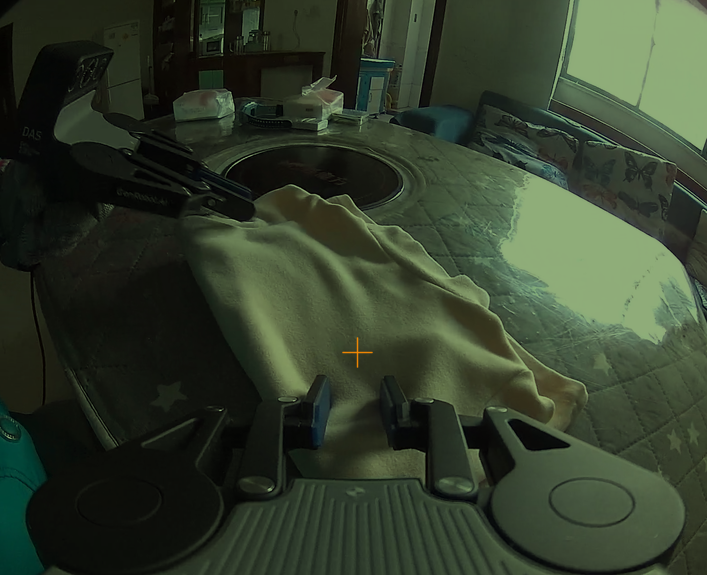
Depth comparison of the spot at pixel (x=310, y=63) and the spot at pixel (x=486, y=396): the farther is the spot at pixel (x=310, y=63).
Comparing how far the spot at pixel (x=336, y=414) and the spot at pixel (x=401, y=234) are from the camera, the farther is the spot at pixel (x=401, y=234).
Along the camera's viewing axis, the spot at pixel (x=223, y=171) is 16.3 inches out.
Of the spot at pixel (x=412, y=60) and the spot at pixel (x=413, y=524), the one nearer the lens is the spot at pixel (x=413, y=524).
